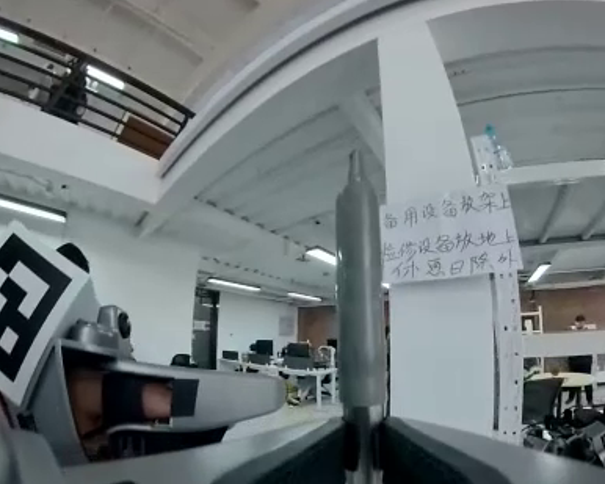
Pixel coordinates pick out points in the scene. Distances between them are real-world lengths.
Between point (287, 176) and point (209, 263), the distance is 3.12 m.
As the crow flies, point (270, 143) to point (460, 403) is 1.99 m.
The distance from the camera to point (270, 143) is 1.89 m.
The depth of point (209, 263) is 4.70 m.
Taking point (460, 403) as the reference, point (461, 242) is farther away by 0.10 m.
